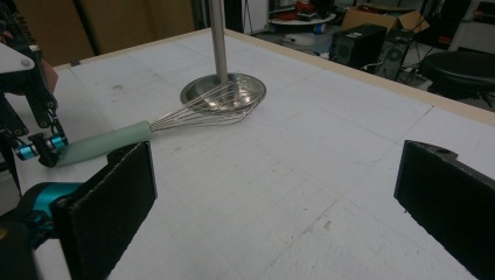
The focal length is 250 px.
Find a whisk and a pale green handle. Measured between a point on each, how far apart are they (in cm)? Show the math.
Whisk: pixel (221, 107), depth ≈ 39.1 cm
Pale green handle: pixel (95, 146), depth ≈ 30.7 cm
Gap in the image plane ≈ 15.6 cm
Depth gap = 39.1 − 30.7 = 8.4 cm
Total distance = √(gap in the image plane² + depth gap²) = √(15.6² + 8.4²) = 17.7 cm
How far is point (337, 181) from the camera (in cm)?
27.2
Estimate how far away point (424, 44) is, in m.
2.232
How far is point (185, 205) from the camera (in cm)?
25.4
